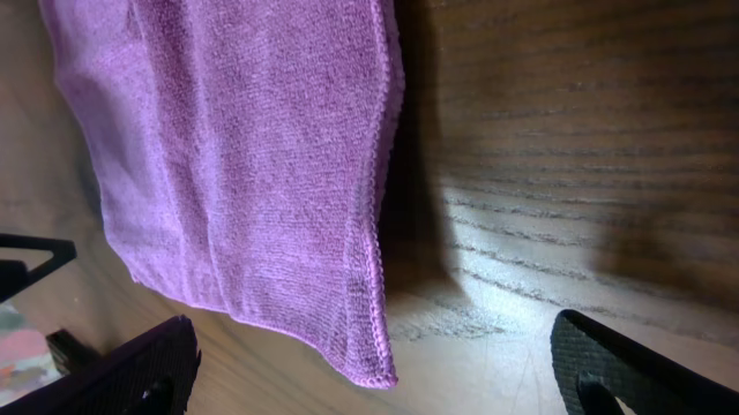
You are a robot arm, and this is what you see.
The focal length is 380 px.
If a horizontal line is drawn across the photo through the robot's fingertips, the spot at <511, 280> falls above it.
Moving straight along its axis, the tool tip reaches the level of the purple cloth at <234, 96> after 9.8cm.
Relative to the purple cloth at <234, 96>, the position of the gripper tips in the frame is lower.
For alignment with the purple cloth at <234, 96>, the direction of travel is left.
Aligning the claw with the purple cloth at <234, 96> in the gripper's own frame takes 5.9cm to the left and 4.7cm up.
